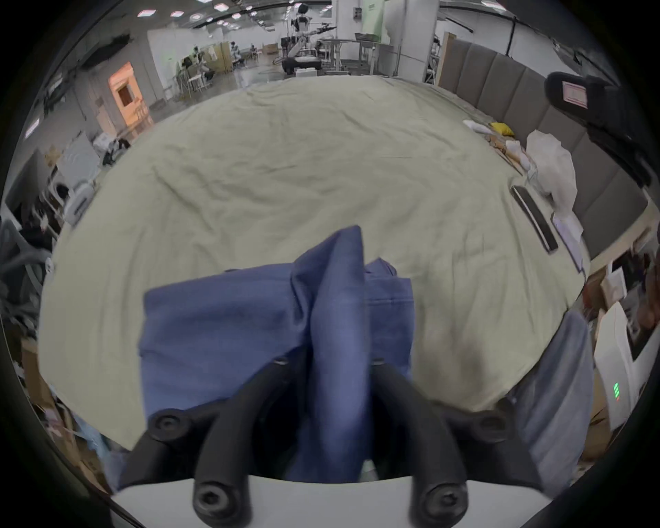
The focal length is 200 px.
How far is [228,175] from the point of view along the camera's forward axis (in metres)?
0.21

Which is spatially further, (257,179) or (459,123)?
(459,123)

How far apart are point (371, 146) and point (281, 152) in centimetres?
12.9

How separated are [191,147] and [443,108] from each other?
655 millimetres

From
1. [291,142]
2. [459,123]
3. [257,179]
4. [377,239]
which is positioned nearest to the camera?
[377,239]

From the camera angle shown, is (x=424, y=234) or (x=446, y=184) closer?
(x=424, y=234)

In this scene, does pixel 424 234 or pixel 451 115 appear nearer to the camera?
pixel 424 234

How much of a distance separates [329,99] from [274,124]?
0.19 meters

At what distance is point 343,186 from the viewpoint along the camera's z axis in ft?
0.67

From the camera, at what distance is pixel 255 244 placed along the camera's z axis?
0.17 metres

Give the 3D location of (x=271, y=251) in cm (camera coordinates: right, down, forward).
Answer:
(-5.2, -1.2, 16.6)

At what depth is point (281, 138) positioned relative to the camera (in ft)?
0.84

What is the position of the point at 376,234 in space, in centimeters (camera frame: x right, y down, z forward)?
(4.3, -2.8, 17.9)

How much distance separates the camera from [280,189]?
20.0 centimetres

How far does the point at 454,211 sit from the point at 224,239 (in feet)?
0.84

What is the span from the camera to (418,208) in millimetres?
196

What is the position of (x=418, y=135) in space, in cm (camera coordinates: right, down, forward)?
(15.9, -23.2, 27.8)

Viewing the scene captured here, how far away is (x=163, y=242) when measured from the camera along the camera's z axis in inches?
6.57

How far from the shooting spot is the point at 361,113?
308 mm

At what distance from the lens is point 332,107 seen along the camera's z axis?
12.67 inches

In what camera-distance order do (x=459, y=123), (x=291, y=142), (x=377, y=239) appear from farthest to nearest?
1. (x=459, y=123)
2. (x=291, y=142)
3. (x=377, y=239)

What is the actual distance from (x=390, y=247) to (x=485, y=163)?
31.6 cm

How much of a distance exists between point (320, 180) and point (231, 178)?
114mm
